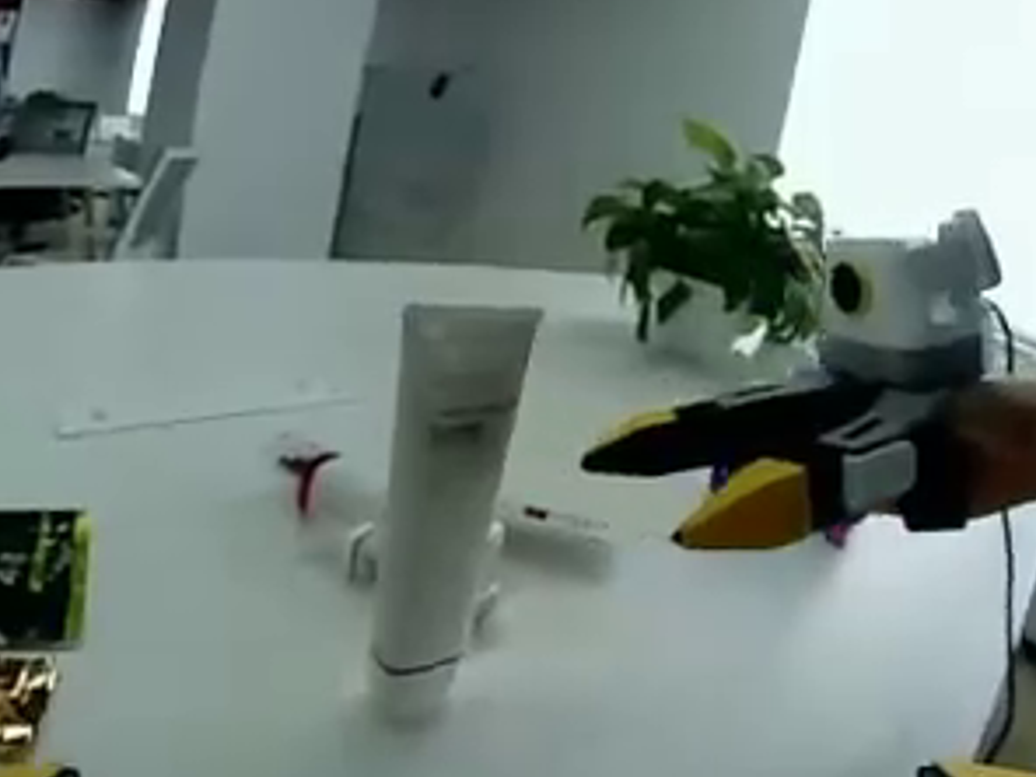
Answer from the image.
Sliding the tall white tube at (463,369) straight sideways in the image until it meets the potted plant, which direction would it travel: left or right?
right
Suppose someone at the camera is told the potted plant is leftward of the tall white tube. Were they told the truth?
no
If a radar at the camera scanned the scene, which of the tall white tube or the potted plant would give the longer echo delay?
the potted plant
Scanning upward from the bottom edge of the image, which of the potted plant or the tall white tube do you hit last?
the potted plant
